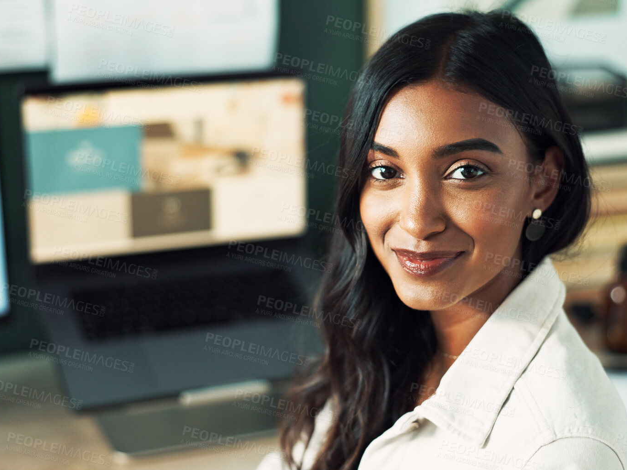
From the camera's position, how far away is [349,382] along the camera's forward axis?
39.9 inches

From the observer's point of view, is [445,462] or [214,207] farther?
[214,207]

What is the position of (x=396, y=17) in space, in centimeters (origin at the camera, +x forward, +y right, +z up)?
(151, 15, 39)

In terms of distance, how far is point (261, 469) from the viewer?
1.04m

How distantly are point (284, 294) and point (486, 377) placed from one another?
57cm

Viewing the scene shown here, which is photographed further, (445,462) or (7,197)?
(7,197)

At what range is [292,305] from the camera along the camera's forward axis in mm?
1326

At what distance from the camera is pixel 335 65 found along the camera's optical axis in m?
1.52

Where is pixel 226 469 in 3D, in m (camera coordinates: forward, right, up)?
(1.06, -0.11, -0.29)

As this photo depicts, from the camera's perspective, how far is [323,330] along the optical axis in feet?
3.41

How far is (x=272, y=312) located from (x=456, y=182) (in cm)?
60

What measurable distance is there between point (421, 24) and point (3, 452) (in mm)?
759

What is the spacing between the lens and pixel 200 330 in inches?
49.8

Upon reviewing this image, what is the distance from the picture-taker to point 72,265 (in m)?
1.31

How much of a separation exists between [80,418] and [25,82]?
537 mm

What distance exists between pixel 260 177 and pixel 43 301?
0.39 meters

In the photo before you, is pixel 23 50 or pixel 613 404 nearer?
pixel 613 404

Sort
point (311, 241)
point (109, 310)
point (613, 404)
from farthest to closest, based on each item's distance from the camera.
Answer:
point (311, 241) > point (109, 310) > point (613, 404)

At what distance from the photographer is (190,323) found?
1.27 metres

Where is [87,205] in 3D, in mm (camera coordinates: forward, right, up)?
(1311, -348, 45)

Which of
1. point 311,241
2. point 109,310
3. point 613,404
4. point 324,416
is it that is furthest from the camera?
point 311,241

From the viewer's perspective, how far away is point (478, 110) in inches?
29.4

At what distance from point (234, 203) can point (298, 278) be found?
0.53 ft
